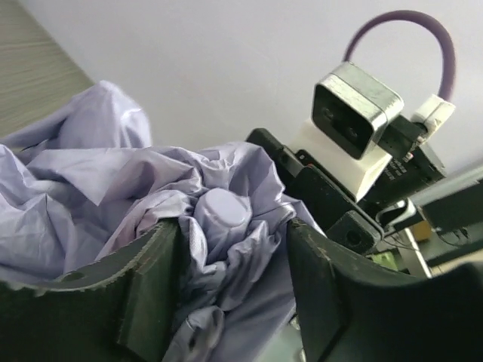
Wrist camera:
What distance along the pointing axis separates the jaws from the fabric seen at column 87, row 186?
2.4 cm
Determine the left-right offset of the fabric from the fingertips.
8.4 cm to the left
